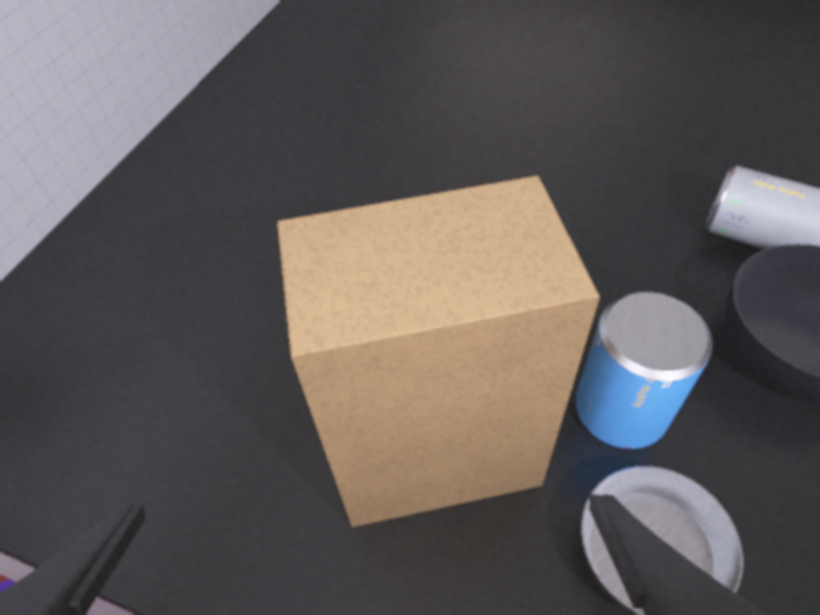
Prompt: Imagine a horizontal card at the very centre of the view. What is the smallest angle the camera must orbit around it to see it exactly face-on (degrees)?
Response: 38

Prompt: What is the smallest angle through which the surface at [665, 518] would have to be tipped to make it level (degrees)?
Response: 0

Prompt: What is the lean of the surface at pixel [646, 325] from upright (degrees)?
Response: 90

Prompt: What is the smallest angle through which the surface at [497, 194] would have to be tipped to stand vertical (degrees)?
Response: 90

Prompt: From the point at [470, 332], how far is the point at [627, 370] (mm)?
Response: 167

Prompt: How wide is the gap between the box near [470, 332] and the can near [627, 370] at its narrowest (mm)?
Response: 47

